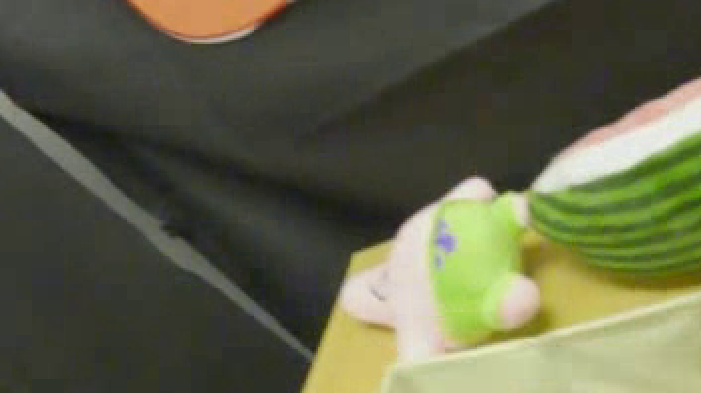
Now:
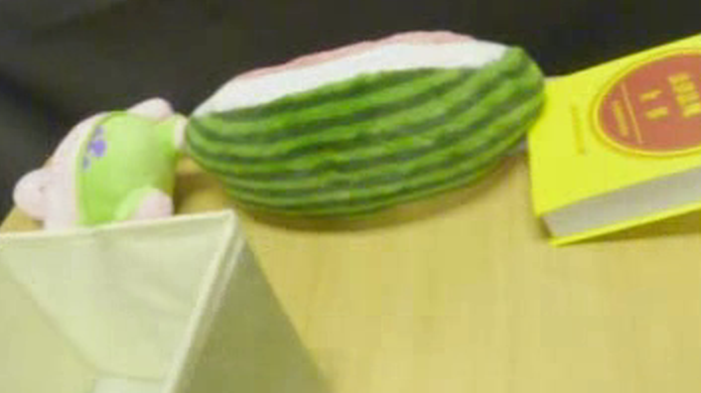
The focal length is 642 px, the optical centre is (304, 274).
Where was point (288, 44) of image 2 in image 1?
[589, 97]
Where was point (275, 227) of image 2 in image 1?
[650, 289]
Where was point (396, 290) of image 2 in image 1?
out of view
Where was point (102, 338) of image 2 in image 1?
out of view
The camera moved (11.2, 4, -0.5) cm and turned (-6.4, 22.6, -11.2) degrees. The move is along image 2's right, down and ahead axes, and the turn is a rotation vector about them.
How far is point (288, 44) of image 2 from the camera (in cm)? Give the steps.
In image 1: (589, 97)
Lens distortion: too large to triangulate
Estimated depth ≈ 69.7 cm
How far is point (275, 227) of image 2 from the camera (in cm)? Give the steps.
In image 1: (650, 289)
Lens distortion: too large to triangulate
Estimated depth ≈ 56.5 cm
